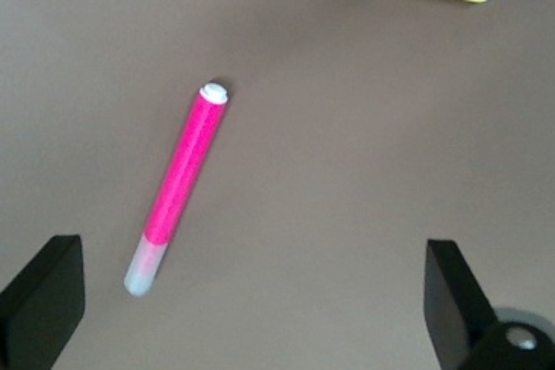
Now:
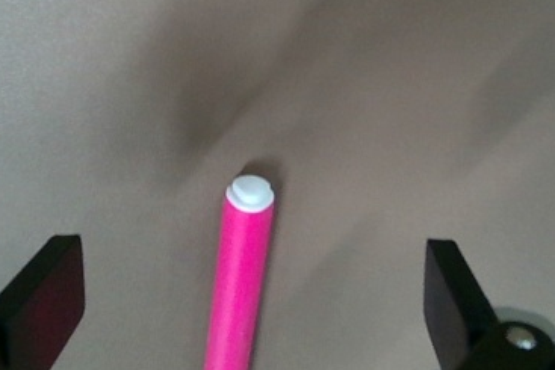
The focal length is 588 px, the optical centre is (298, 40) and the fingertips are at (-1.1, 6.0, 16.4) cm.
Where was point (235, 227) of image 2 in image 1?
[201, 108]
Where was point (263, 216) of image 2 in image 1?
[219, 108]
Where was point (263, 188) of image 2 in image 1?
[222, 92]
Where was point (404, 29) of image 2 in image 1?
[323, 18]
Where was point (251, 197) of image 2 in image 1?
[215, 94]
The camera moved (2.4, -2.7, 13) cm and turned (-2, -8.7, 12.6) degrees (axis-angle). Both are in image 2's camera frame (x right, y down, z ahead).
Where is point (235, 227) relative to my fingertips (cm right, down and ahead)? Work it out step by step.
In image 1: (201, 108)
Lens distortion: small
Corrected for the turn = (201, 108) rotated by (2, 8.7, -12.6) degrees = (305, 96)
Disparity in y = 96 - 227 = -131 px
Pixels from centre = 96 - 40 = 56 px
Depth = (focal length * move down - pixels from centre * move ahead) / disparity = (588 * (-2.7) - 56 * 13) / (-131) = (-1587.6 - 728) / (-131) = -2315.6 / (-131) = 17.7 cm
Right of the camera = (x - centre x) * depth / focal length = (235 - 298) * 17.7 / 588 = -1.9 cm
Down from the camera = (y - centre y) * depth / focal length = (227 - 40) * 17.7 / 588 = 5.6 cm
Offset = (right, down, depth) - fingertips = (-1.9, 5.6, 17.7) - (-1.1, 6.0, 16.4) = (-0.8, -0.4, 1.3) cm
Between the fingers? maybe
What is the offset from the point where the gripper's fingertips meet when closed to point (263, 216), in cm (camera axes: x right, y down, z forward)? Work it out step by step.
In image 1: (219, 108)
Lens distortion: small
Corrected for the turn = (219, 108) rotated by (2, 8.7, -12.6) degrees = (322, 93)
Disparity in y = 93 - 216 = -123 px
Pixels from centre = 93 - 40 = 53 px
Depth = (focal length * move down - pixels from centre * move ahead) / disparity = (588 * (-2.7) - 53 * 13) / (-123) = (-1587.6 - 689) / (-123) = -2276.6 / (-123) = 18.5 cm
Right of the camera = (x - centre x) * depth / focal length = (263 - 298) * 18.5 / 588 = -1.1 cm
Down from the camera = (y - centre y) * depth / focal length = (216 - 40) * 18.5 / 588 = 5.5 cm
Offset = (right, down, depth) - fingertips = (-1.1, 5.5, 18.5) - (-1.1, 6.0, 16.4) = (0.0, -0.5, 2.1) cm
Between the fingers? no
